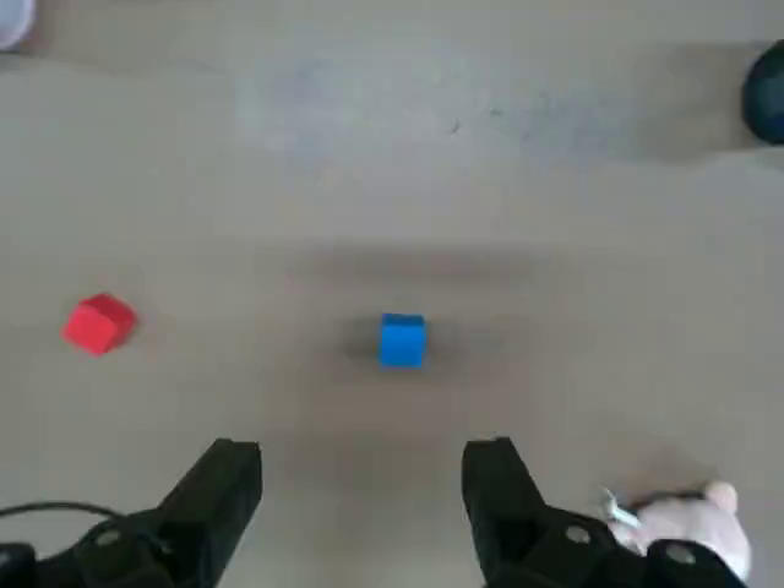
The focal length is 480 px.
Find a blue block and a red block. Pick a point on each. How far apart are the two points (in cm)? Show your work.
Blue block: at (399, 338), depth ≈ 38.7 cm
Red block: at (98, 322), depth ≈ 38.5 cm
Offset in the image plane ≈ 24.7 cm
Depth offset = 38.7 - 38.5 = 0.2 cm
Distance = √(offset in the image plane² + depth offset²) = √(24.7² + 0.2²) = 24.7 cm
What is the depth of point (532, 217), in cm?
39.9
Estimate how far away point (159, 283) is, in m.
0.411
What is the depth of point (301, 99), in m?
0.375
